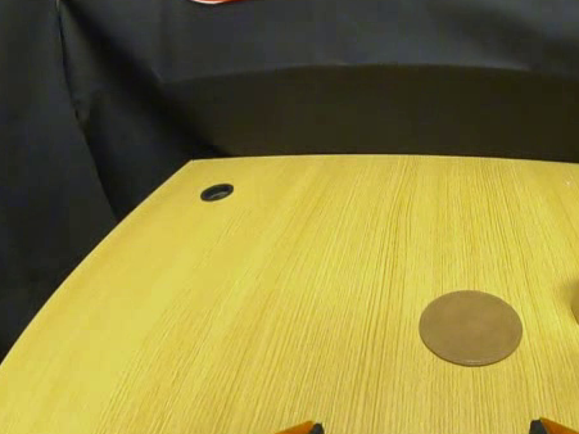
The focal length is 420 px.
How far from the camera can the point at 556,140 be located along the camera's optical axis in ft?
1.796

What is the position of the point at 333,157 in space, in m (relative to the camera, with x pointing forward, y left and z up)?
(0.689, -0.069, 0.114)

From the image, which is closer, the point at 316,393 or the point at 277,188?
the point at 316,393

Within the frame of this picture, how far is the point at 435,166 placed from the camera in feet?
1.984

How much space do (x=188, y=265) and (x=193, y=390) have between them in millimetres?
193

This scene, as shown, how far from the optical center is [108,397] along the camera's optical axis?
0.316 meters

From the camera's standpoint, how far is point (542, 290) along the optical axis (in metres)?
0.325

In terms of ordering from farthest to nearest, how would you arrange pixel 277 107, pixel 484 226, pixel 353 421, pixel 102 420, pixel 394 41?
1. pixel 277 107
2. pixel 394 41
3. pixel 484 226
4. pixel 102 420
5. pixel 353 421

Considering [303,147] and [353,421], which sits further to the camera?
[303,147]

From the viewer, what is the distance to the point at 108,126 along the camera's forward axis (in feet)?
2.571

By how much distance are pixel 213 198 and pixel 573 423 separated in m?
0.556

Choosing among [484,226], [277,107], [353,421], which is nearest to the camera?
[353,421]

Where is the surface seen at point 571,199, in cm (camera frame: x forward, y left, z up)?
(46.0, -37.4, 3.9)

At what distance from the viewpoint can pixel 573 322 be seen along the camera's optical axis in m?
0.281

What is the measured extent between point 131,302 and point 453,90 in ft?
1.779

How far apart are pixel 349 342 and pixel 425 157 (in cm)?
42.7

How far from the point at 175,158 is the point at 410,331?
2.062ft

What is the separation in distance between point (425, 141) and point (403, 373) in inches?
18.17

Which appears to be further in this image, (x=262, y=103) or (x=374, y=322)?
(x=262, y=103)

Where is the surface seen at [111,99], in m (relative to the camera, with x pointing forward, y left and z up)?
(0.750, 0.380, 0.270)

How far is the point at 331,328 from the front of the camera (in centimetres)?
34.5

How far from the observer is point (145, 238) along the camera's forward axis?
0.546 meters

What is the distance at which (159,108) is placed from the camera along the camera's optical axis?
2.415ft
